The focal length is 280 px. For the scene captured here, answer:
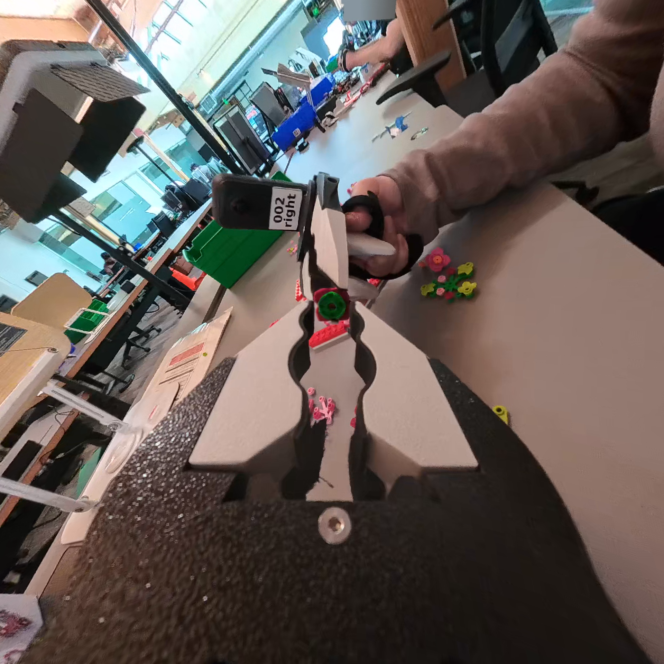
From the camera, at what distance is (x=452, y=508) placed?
0.06m

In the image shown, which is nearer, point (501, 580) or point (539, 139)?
point (501, 580)

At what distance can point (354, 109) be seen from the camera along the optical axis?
4.040 ft

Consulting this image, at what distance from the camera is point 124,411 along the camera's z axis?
1.56m

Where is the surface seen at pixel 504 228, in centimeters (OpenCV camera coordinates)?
(16.6, -10.0, 26.8)

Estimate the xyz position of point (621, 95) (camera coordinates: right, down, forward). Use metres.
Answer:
(0.242, -0.197, 0.232)

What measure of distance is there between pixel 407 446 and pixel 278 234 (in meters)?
0.66

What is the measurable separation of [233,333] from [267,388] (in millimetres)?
437

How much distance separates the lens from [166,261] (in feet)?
7.08

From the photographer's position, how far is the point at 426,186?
25.9 centimetres

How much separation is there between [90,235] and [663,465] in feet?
3.02

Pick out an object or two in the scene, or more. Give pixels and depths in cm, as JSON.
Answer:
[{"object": "red plate", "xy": [329, 336], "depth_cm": 31.3}]

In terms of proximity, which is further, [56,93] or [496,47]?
[496,47]

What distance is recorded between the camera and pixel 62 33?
12.975ft

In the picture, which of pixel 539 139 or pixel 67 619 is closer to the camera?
pixel 67 619

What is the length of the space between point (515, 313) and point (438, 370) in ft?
0.53

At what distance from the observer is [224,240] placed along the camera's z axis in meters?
0.60

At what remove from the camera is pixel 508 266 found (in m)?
0.24
